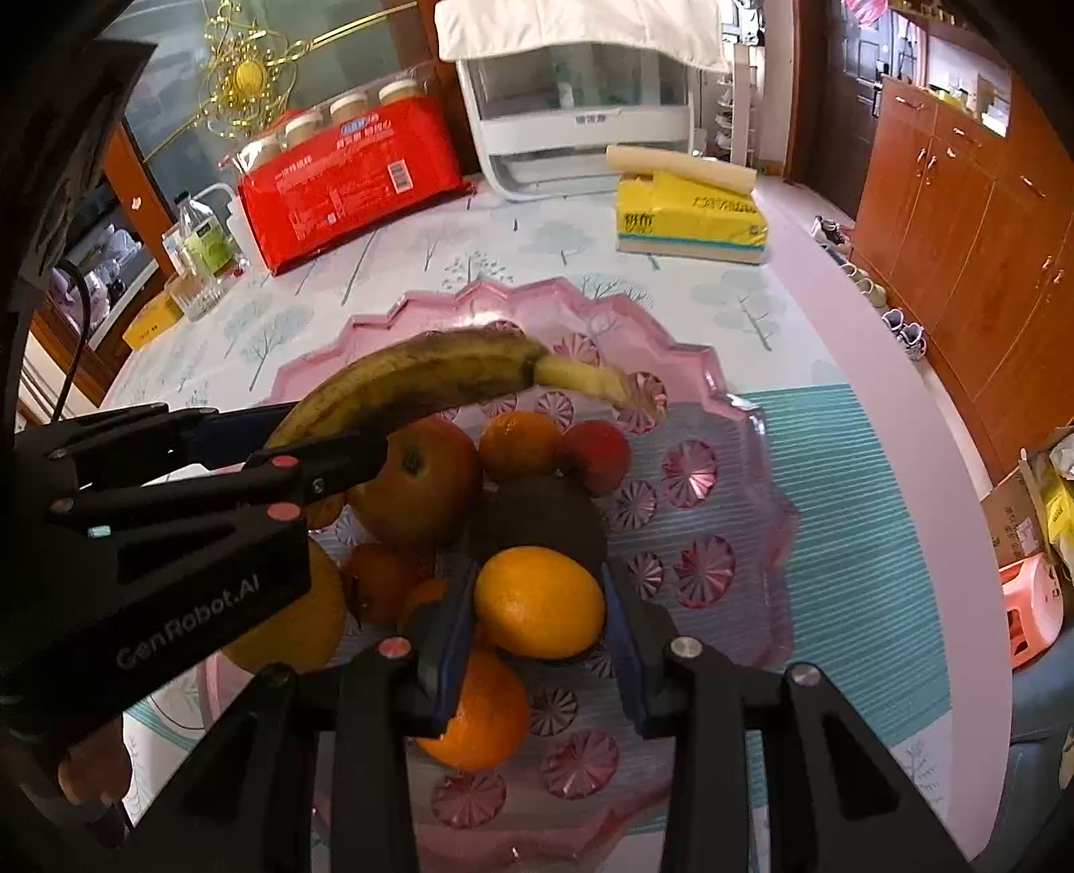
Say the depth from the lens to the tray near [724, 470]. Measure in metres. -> 0.149 m.
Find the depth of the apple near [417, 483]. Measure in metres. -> 0.170 m.
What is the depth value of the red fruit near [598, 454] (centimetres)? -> 16.9 cm.
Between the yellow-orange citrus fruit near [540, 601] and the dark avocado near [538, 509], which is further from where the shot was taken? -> The dark avocado.
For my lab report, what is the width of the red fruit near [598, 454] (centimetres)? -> 3.2 cm.
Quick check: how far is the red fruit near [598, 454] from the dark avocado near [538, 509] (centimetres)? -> 3.6 cm.
